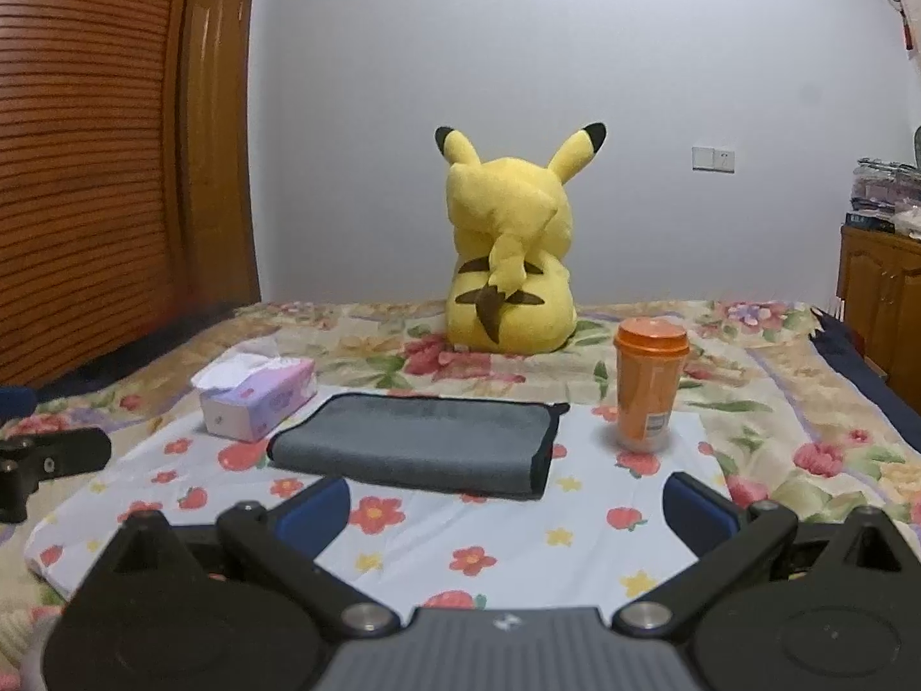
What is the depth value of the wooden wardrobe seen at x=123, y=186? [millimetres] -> Estimated at 708 mm.
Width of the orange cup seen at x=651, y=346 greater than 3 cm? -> Yes.
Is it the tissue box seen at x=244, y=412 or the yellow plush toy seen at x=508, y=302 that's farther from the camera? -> That would be the yellow plush toy.
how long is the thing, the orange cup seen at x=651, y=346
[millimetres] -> My estimate is 143 mm.
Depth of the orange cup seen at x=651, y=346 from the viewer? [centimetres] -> The orange cup seen at x=651, y=346 sits about 45.6 cm away.
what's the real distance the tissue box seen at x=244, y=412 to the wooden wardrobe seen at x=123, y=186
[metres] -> Approximately 0.712 m.
